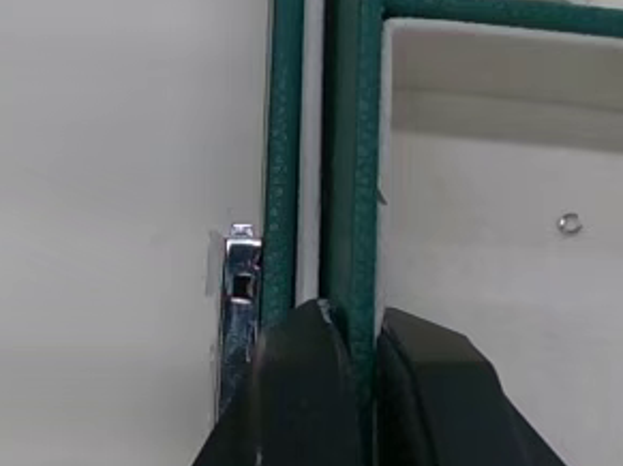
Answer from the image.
The depth of the spot at (x=549, y=385) is 5 inches.
The range from the camera to the spot at (x=461, y=270) is 5 inches.
The camera sees the spot at (x=617, y=325) at a depth of 5 inches.
